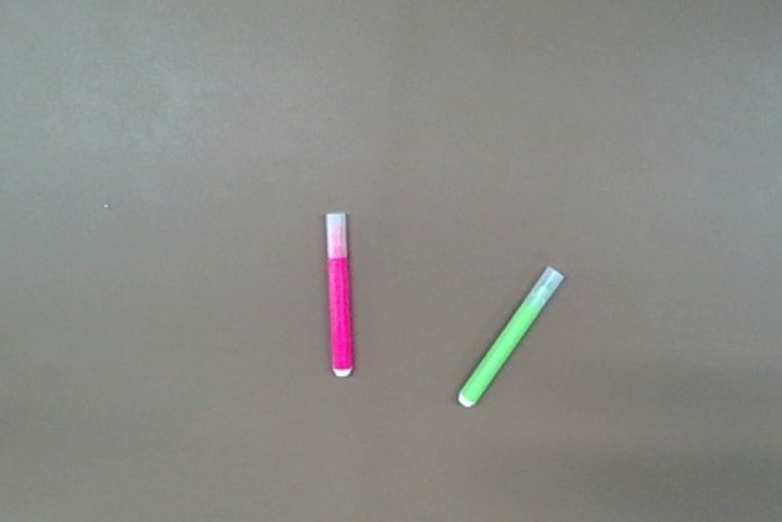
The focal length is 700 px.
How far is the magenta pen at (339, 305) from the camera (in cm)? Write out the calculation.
True span: about 13.3 cm
Opposite edges: (336, 213), (343, 376)
Apparent span = sqrt((343 - 336)^2 + (376 - 213)^2) = 163 px
Distance = focal length * true span / apparent span = 700 * 13.3 / 163 = 57.1 cm
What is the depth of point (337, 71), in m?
0.54
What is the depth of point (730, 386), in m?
0.57
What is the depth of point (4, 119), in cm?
55.9
